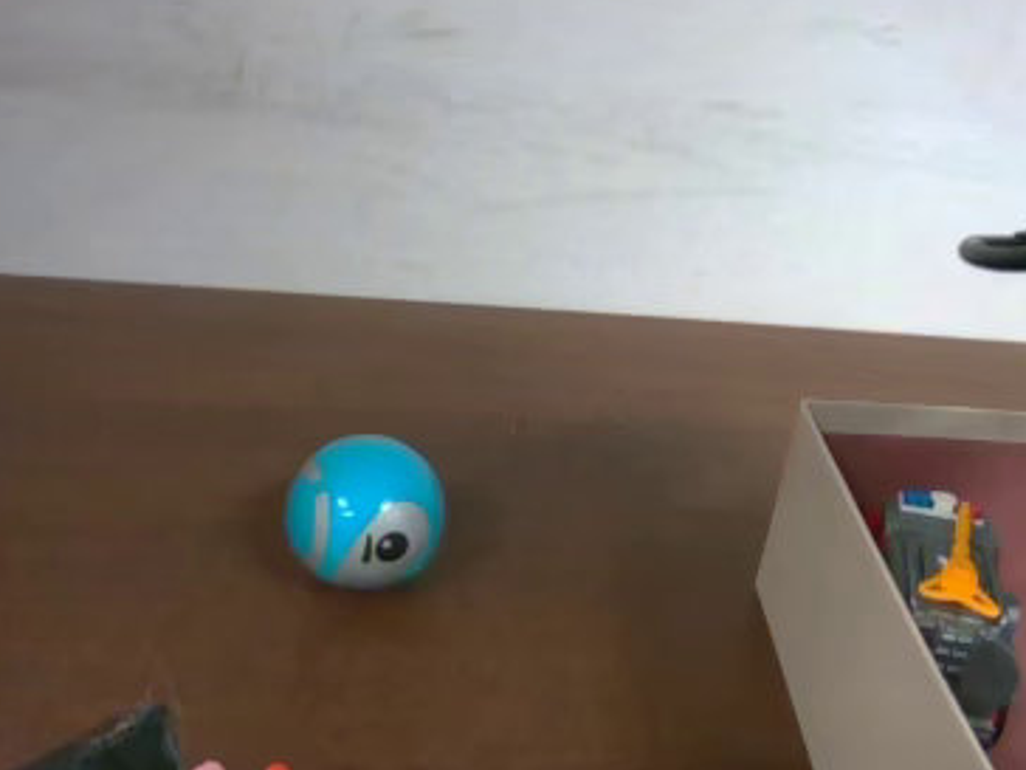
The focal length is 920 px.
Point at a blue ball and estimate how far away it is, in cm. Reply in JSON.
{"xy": [365, 514], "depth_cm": 33.0}
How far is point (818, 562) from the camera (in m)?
0.327
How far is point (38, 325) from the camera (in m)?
0.512
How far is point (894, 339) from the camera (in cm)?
65.5
